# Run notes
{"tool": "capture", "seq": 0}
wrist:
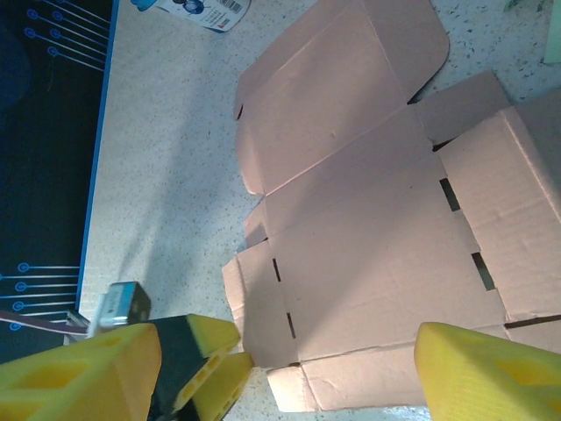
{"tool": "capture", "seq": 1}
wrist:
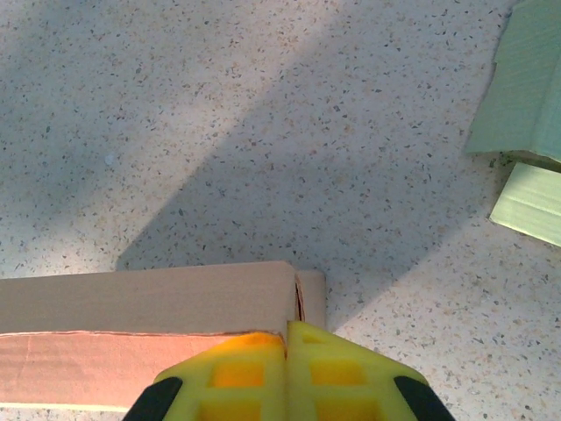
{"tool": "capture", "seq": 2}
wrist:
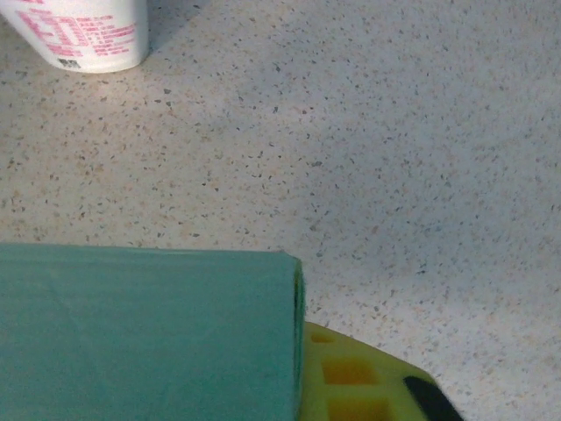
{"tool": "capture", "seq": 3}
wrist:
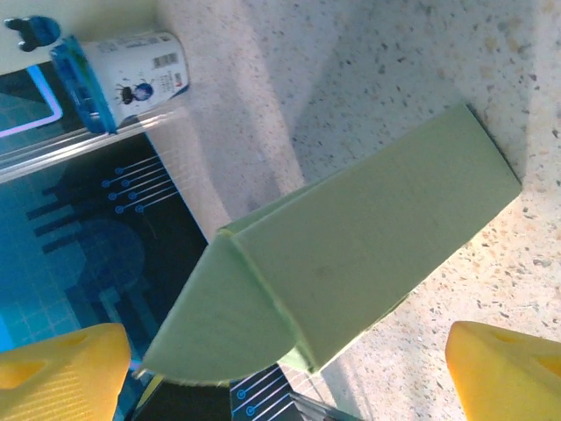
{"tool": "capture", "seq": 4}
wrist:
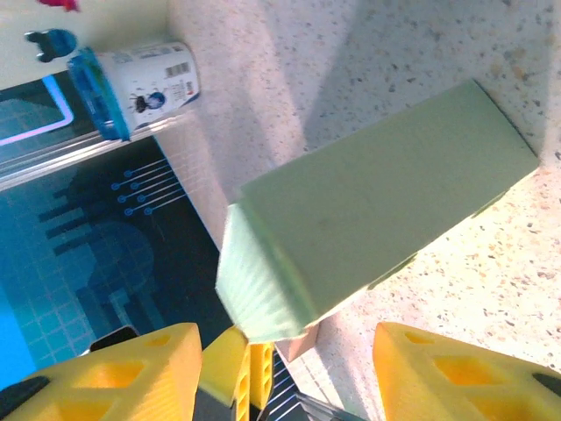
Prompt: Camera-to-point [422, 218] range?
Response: Somewhere near 0.099 m.

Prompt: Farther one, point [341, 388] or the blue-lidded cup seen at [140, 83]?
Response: I think point [341, 388].

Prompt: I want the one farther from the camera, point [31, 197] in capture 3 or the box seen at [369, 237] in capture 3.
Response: My answer is point [31, 197] in capture 3.

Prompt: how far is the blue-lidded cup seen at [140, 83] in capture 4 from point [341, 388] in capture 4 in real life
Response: 0.421 m or so.

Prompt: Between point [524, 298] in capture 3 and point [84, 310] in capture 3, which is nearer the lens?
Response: Pretty sure it's point [524, 298] in capture 3.

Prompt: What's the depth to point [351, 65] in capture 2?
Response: About 0.256 m.

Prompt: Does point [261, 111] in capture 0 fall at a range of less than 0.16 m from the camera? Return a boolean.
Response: false

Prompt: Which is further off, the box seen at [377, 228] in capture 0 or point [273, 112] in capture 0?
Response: The farther one is point [273, 112] in capture 0.

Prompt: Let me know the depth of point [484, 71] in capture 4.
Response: About 0.122 m from the camera.

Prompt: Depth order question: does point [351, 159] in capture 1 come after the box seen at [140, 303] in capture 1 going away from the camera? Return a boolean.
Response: true

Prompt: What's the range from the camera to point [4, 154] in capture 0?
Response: Depth: 0.628 m.

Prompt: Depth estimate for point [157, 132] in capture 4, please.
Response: I'd say 0.755 m.

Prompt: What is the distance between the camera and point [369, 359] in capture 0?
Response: About 0.232 m.

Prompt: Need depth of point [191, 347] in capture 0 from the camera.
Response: It's roughly 0.222 m from the lens.

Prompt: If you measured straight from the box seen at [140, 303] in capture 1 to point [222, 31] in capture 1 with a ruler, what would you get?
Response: Roughly 0.216 m in a straight line.

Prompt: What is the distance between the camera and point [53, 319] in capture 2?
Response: I'd say 0.061 m.

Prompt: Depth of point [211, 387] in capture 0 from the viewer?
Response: The depth is 0.283 m.

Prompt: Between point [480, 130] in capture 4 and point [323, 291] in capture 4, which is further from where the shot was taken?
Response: Point [480, 130] in capture 4 is the farther one.

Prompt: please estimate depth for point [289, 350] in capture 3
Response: Looks like 0.085 m.

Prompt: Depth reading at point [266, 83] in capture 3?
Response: 0.242 m, roughly.

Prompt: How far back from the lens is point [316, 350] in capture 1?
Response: 0.073 m.

